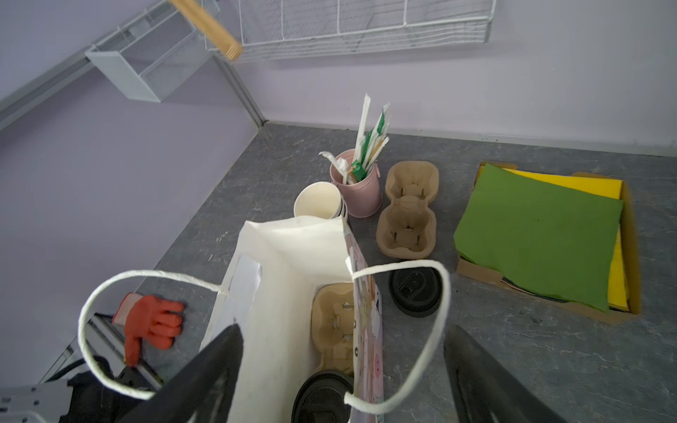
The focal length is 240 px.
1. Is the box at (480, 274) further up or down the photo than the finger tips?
In the photo, the box at (480, 274) appears further up.
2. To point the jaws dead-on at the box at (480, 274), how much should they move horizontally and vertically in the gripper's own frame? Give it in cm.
The alignment correction needed for the box at (480, 274) in gripper coordinates is 23.0 cm to the right and 18.4 cm down.
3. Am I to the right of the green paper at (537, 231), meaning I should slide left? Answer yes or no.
No
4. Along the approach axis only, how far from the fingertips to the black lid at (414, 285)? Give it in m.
Around 0.234 m to go.
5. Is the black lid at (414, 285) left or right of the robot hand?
That's right.
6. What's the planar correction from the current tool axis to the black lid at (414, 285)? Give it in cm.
Shift 12.4 cm to the right and 20.5 cm down.
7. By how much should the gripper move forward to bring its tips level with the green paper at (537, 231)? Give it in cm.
Estimated 26.1 cm.
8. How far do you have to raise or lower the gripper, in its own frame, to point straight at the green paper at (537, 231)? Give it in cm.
Move 12.4 cm down.
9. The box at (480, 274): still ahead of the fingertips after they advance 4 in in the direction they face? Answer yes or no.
Yes
